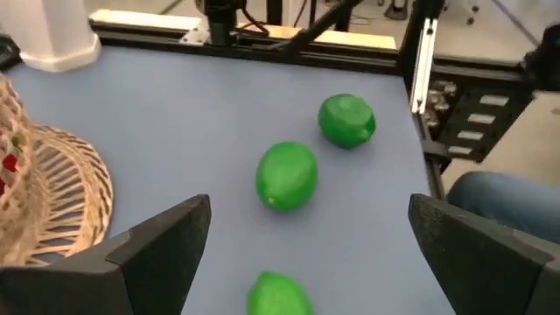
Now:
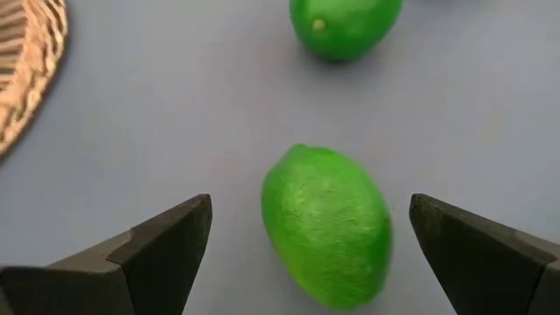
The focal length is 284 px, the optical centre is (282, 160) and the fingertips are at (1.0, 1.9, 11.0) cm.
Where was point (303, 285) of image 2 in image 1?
out of view
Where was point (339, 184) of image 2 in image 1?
[285, 296]
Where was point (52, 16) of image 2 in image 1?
[103, 186]
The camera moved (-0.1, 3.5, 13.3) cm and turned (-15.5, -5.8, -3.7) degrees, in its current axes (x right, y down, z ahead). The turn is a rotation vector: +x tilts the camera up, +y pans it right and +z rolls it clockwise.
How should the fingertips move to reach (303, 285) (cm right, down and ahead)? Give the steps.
In image 1: out of view, so can't triangulate
Estimated depth ≈ 10.8 cm
Right of the camera = (x - centre x) × depth / focal length = (303 - 282) × 10.8 / 284 = 0.8 cm
Down from the camera = (y - centre y) × depth / focal length = (285 - 160) × 10.8 / 284 = 4.8 cm
Offset = (right, down, depth) - fingertips = (0.8, 4.8, 10.8) - (1.0, 1.9, 11.0) = (-0.2, 2.9, -0.2) cm
Would closing now pinch that exact spot? no
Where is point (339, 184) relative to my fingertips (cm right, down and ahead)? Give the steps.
In image 1: (285, 296)
Lens distortion: small
With the camera's turn undone = (285, 296) rotated by (15.5, 5.8, 3.7) degrees = (307, 212)
Disparity in x = 307 - 339 = -32 px
Pixels from centre = 307 - 282 = 25 px
Depth = (focal length × move right - pixels from centre × move ahead) / disparity = (284 × (-0.1) - 25 × 13.3) / (-32) = (-28.4 - 332.5) / (-32) = -360.9 / (-32) = 11.3 cm
Right of the camera = (x - centre x) × depth / focal length = (339 - 282) × 11.3 / 284 = 2.3 cm
Down from the camera = (y - centre y) × depth / focal length = (184 - 160) × 11.3 / 284 = 1.0 cm
Offset = (right, down, depth) - fingertips = (2.3, 1.0, 11.3) - (1.0, 1.9, 11.0) = (1.3, -0.9, 0.3) cm
Would closing now pinch that exact spot? maybe
